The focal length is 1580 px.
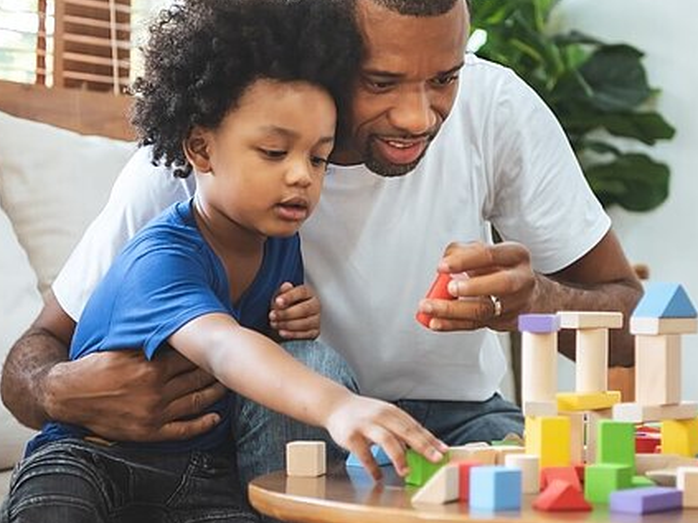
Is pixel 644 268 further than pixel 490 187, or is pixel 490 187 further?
pixel 644 268

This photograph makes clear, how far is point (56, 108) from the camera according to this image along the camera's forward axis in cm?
264

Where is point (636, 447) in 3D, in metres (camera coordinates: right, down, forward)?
(0.24, 0.16, 1.32)

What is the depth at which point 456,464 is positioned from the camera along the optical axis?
1.11m

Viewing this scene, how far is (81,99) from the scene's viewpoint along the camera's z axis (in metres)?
2.69

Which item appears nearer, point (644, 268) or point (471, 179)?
point (471, 179)

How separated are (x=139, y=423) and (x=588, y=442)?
52cm

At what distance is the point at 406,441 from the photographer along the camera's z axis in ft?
3.89

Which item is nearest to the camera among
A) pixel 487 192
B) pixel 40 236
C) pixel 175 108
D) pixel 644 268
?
pixel 175 108

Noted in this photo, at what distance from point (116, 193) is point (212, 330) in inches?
22.3

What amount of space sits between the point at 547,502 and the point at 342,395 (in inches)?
10.0

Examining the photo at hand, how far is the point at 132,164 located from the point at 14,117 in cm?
62

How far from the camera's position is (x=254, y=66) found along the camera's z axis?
64.4 inches

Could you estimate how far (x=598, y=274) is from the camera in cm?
201

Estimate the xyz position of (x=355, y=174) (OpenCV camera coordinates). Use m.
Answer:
(0.01, -0.10, 1.88)

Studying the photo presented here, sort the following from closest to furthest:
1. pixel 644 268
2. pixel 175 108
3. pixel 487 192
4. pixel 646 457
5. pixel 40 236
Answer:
pixel 646 457, pixel 175 108, pixel 487 192, pixel 40 236, pixel 644 268

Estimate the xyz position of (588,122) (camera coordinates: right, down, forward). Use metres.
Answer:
(0.50, -0.29, 3.28)

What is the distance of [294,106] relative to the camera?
1601 mm

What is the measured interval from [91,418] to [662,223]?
76.1 inches

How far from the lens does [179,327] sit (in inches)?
57.3

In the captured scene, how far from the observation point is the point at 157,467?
161 cm

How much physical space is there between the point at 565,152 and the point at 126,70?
1.19 meters
